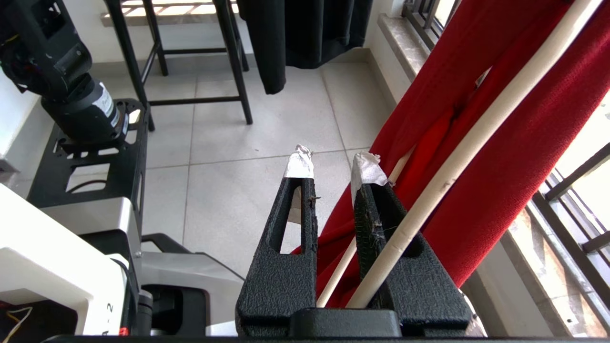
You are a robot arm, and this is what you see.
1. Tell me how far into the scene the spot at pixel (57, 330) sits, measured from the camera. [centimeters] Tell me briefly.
The camera is 36.8 cm from the spot at pixel (57, 330).
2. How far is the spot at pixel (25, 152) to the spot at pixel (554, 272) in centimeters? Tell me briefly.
Roughly 176.0 cm in a straight line.
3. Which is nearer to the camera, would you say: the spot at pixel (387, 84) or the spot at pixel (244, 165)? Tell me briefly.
That's the spot at pixel (244, 165).
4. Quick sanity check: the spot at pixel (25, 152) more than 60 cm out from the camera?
Yes
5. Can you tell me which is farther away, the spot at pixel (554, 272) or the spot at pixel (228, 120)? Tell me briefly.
The farther one is the spot at pixel (228, 120).
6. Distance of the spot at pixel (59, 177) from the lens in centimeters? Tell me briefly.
Looks like 48.0 cm.
